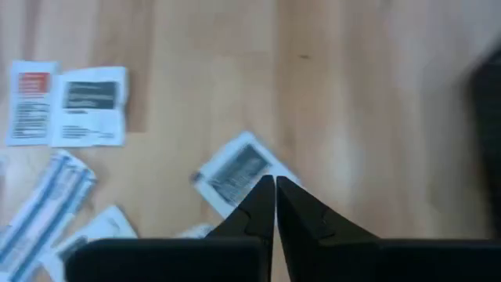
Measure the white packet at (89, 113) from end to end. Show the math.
True size ≈ 5.6 cm
Edges: (89, 68), (89, 146)
Size in pixels = 146 - 68 = 78 px
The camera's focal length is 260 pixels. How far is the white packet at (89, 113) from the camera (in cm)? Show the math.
Distance from the camera = focal length · true size / size in pixels = 260 · 5.6 / 78 = 18.7 cm
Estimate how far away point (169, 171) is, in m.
0.166
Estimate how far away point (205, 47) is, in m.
0.179
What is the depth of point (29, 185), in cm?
16.9
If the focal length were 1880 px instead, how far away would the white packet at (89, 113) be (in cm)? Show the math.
Distance from the camera = focal length · true size / size in pixels = 1880 · 5.6 / 78 = 135.0 cm
